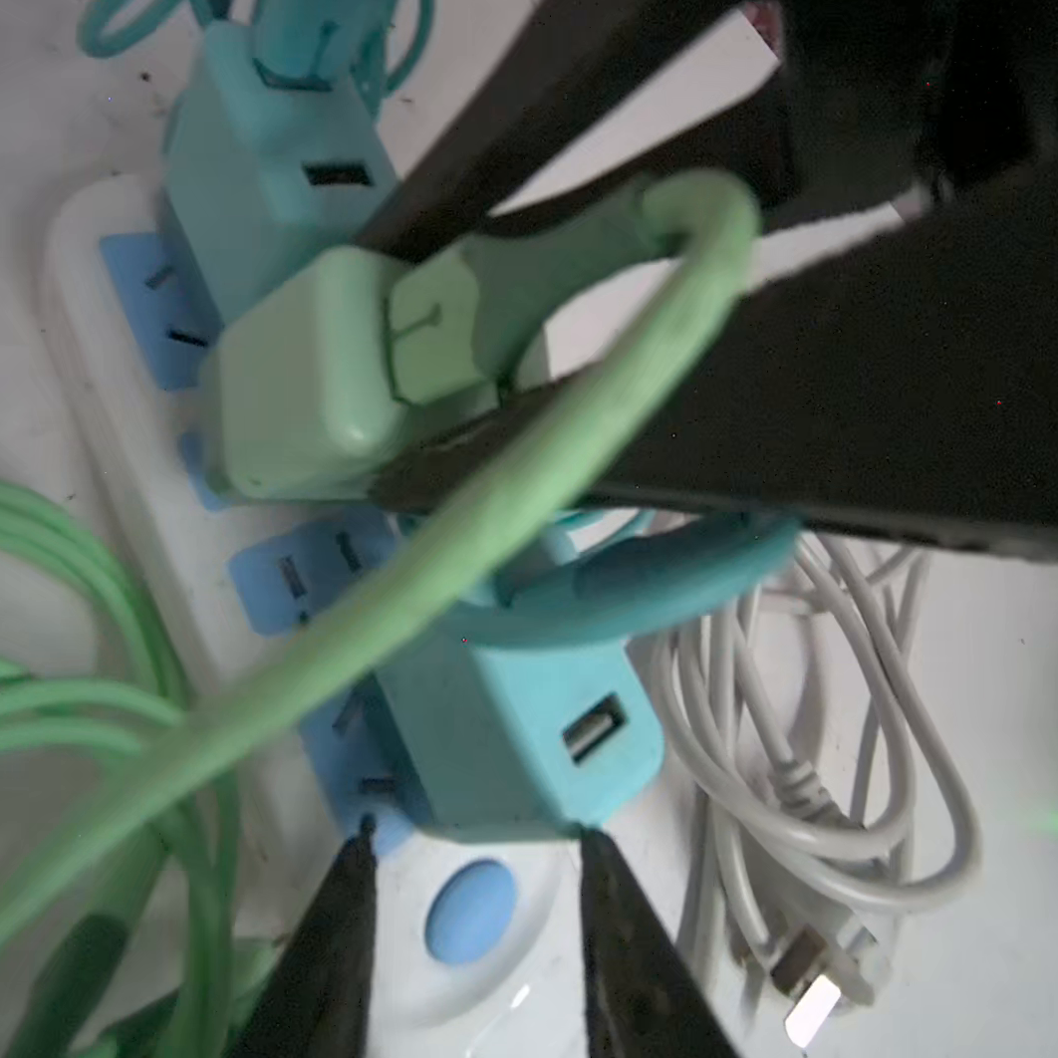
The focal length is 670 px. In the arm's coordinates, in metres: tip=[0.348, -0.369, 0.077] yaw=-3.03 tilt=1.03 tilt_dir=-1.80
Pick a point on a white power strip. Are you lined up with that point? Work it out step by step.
White power strip: pixel (99, 384)
Where the gripper would land if it went straight down: (333, 859)
Gap right in the picture ≈ -0.064 m
Gap up in the picture ≈ 0.079 m
Picture right, in the arm's axes = (cos(yaw), sin(yaw)) = (cos(-3.03), sin(-3.03)) = (-0.994, -0.111)
Picture up, in the arm's axes = (-sin(yaw), cos(yaw)) = (0.111, -0.994)
Move = gap right × picture right + gap up × picture up = -0.064 × (-0.994, -0.111) + 0.079 × (0.111, -0.994) = (0.072, -0.071) m
Goal = tip + move = (0.348, -0.369) + (0.072, -0.071) = (0.420, -0.440) m
Length of the move = √(0.072² + (-0.071)²) = 0.101 m
Lined up (within 0.02 m)? 0.101 ≥ 0.02, so no
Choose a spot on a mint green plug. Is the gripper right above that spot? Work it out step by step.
Mint green plug: pixel (308, 384)
Where the gripper would land if it went straight down: (333, 859)
Gap right in the picture ≈ -0.035 m
Gap up in the picture ≈ 0.055 m
Picture right, in the arm's axes = (cos(yaw), sin(yaw)) = (cos(-3.03), sin(-3.03)) = (-0.994, -0.111)
Picture up, in the arm's axes = (-sin(yaw), cos(yaw)) = (0.111, -0.994)
Move = gap right × picture right + gap up × picture up = -0.035 × (-0.994, -0.111) + 0.055 × (0.111, -0.994) = (0.041, -0.051) m
Goal = tip + move = (0.348, -0.369) + (0.041, -0.051) = (0.389, -0.420) m
Length of the move = √(0.041² + (-0.051)²) = 0.065 m
Lined up (within 0.02 m)? 0.065 ≥ 0.02, so no
